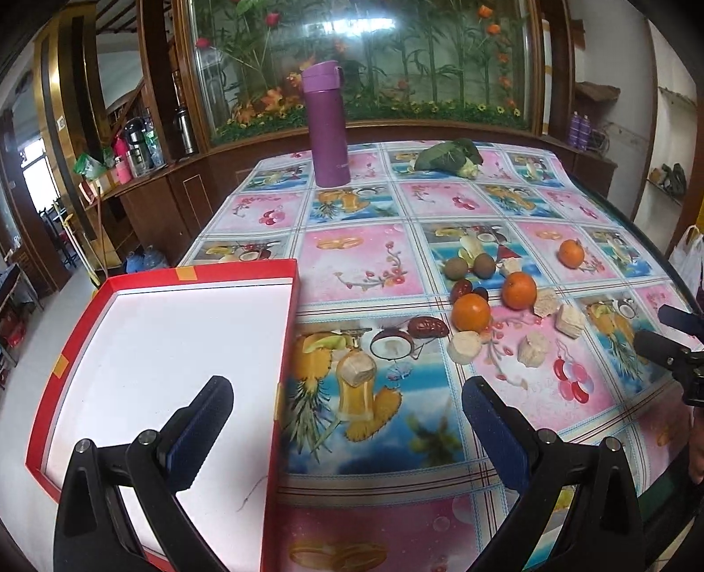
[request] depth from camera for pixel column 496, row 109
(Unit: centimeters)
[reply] 110
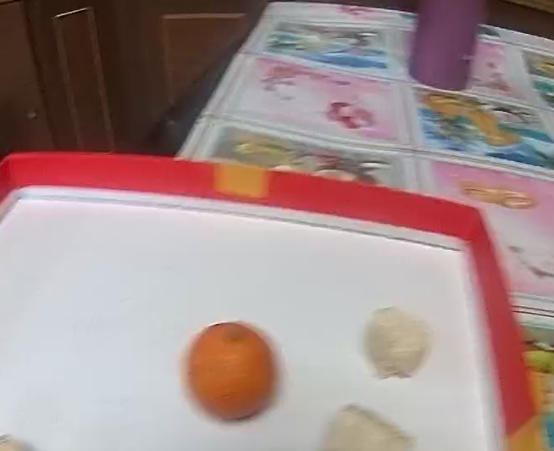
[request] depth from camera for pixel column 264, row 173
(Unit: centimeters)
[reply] 27
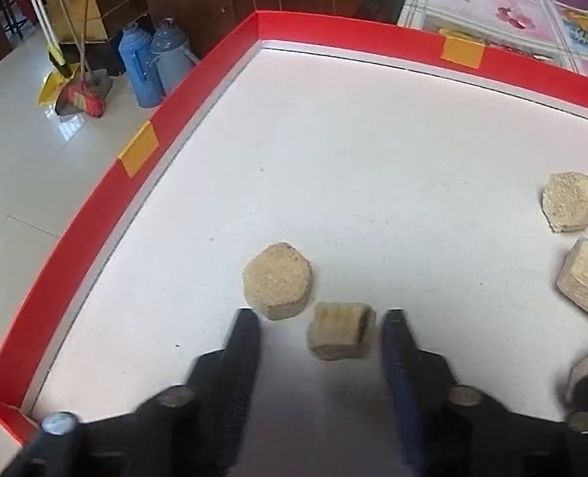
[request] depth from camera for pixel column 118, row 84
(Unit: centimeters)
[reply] 181
